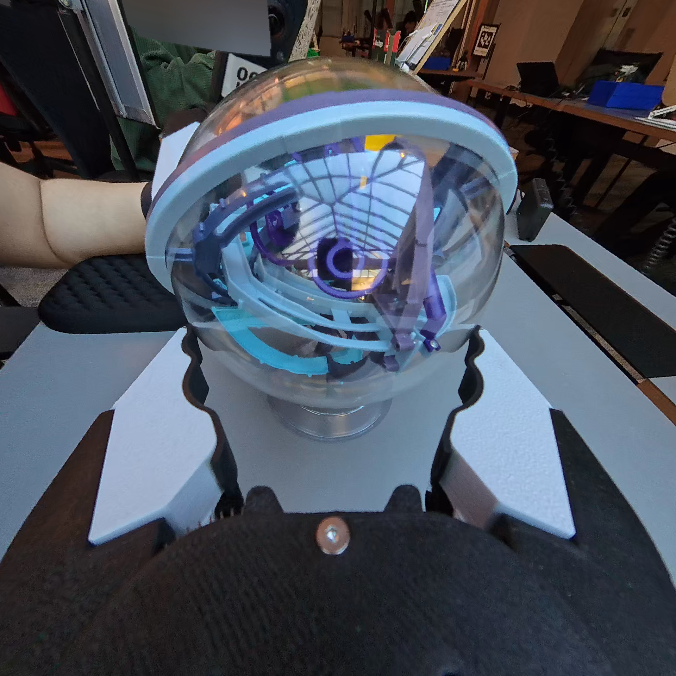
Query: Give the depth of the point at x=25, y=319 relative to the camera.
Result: The distance from the camera to the point at x=25, y=319 comes out to 39.3 centimetres.
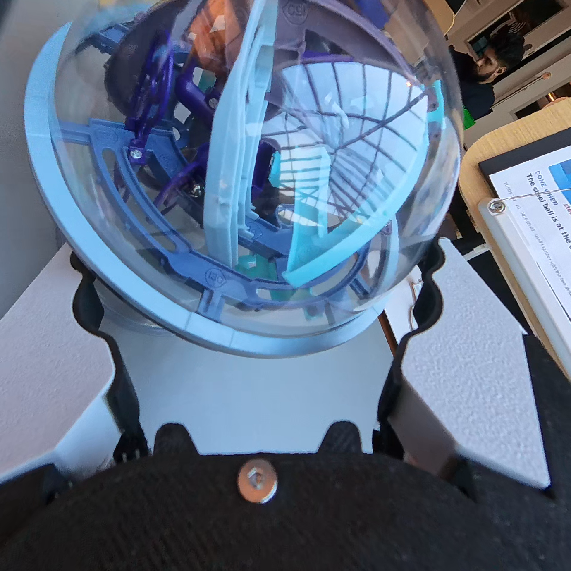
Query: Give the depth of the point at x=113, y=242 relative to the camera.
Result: The distance from the camera to the point at x=113, y=242 comes out to 8.8 centimetres.
